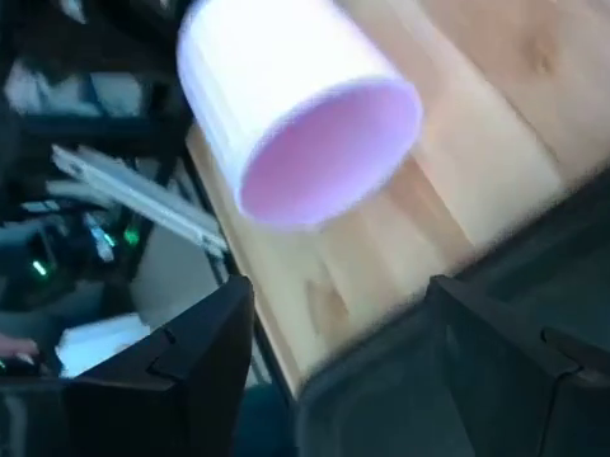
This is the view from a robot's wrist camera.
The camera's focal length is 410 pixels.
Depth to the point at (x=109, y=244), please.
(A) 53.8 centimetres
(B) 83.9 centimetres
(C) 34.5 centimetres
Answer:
(A)
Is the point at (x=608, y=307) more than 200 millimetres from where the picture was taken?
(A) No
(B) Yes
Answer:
(A)
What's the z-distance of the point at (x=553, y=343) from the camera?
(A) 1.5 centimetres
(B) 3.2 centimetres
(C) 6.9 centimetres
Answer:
(C)
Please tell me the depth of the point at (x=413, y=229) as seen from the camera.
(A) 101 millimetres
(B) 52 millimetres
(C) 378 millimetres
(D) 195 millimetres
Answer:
(D)
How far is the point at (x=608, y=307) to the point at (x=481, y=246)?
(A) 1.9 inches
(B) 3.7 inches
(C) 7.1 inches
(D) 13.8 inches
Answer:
(A)
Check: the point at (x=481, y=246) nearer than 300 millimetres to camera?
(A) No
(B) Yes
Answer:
(B)
